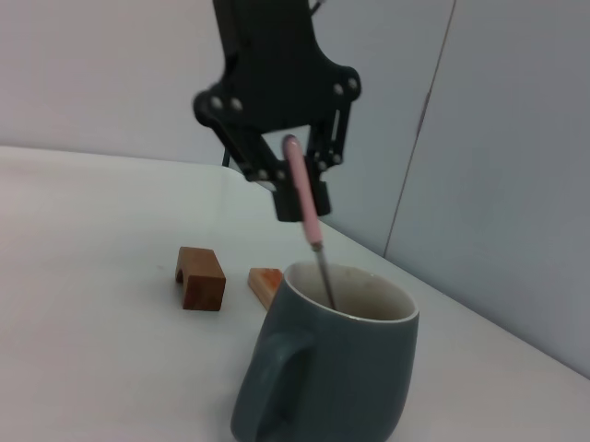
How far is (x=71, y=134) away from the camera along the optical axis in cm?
81.2

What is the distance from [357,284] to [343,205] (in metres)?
0.40

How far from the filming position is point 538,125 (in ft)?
1.71

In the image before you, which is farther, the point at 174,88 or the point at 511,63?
the point at 174,88

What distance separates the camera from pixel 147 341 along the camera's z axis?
14.66 inches

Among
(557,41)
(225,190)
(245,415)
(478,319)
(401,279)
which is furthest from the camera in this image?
(225,190)

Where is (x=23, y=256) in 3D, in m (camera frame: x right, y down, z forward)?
(-0.222, 0.027, 0.451)

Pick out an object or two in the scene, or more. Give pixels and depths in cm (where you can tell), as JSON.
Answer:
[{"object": "cup", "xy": [323, 378], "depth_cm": 28.2}, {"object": "pink handle", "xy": [301, 192]}]

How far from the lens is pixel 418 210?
0.64 m

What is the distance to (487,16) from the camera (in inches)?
22.20

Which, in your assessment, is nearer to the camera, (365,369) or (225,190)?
(365,369)

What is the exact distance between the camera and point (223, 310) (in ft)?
1.45

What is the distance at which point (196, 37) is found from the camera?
33.76 inches

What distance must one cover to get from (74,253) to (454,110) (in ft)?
1.32

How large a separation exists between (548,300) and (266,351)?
339mm

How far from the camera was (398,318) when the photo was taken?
0.32 metres

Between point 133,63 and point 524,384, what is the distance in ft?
2.20

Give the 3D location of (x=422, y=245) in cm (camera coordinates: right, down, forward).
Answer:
(13.7, 2.6, 63.0)
